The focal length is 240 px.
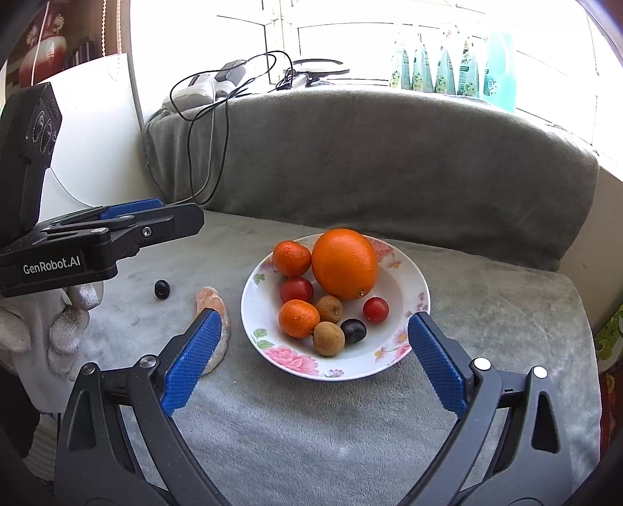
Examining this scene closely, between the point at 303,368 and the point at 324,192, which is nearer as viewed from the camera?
the point at 303,368

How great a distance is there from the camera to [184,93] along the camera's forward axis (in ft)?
1.099

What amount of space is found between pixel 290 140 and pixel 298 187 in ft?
0.239

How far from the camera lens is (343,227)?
1.189ft

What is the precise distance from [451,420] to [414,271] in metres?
0.152

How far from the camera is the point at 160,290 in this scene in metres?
0.258

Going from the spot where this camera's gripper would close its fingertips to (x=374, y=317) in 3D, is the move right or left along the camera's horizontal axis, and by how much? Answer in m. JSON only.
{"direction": "right", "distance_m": 0.056}

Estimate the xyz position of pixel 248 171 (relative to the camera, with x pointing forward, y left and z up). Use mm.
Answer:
(362, 102, 118)

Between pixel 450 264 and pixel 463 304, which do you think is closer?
pixel 463 304

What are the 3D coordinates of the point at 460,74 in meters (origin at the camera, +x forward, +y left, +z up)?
(0.414, -0.384, 0.445)

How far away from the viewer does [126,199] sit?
398 millimetres

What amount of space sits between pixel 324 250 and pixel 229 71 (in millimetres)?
410

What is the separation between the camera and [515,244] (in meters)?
0.257

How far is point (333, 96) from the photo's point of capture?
25.1cm

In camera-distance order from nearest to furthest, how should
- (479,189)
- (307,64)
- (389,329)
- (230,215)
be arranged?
(389,329), (479,189), (230,215), (307,64)

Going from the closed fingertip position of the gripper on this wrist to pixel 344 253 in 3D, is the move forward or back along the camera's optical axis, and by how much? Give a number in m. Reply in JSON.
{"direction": "forward", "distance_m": 0.085}

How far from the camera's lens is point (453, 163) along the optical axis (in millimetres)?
244

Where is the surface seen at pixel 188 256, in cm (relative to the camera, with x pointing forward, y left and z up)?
(32.4, 18.4, -1.6)

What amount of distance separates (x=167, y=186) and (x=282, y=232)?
1.028 feet

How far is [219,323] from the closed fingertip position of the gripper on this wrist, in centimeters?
5.2

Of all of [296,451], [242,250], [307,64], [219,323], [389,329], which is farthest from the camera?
[307,64]

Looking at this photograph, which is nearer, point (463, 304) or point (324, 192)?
point (463, 304)

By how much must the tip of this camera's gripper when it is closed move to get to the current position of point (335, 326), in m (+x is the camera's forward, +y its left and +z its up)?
(0.059, -0.017, -0.029)

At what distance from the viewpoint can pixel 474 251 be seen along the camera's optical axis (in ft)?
0.948

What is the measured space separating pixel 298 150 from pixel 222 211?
0.212 metres

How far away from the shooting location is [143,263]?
31.9 cm

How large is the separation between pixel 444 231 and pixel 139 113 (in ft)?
2.050
